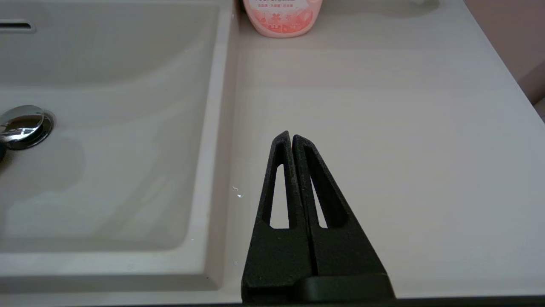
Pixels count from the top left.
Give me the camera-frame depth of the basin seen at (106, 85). 16.2 in.
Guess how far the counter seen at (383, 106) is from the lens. 13.2 in.
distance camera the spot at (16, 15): 14.0 in.
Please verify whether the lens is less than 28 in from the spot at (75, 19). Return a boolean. True
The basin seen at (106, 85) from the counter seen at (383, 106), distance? 15.7 in.
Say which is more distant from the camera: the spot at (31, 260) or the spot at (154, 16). The spot at (154, 16).
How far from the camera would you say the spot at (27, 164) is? 14.1 in.
